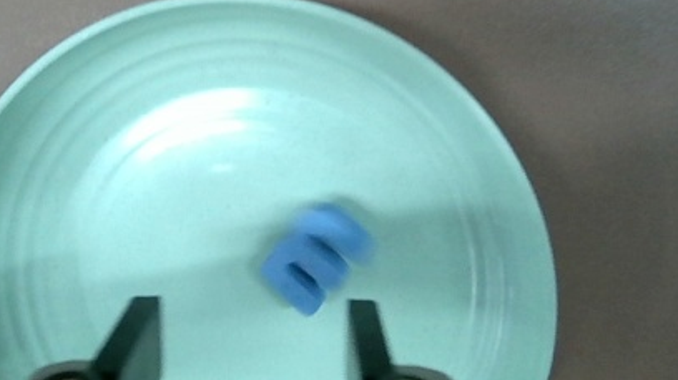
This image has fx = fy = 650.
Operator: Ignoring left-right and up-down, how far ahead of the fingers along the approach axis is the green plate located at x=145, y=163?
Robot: Approximately 6.1 cm.
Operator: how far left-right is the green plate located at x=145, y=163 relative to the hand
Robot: Left 4.1 cm.
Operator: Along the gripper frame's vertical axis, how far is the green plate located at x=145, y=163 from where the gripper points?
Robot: Up 3.8 cm.
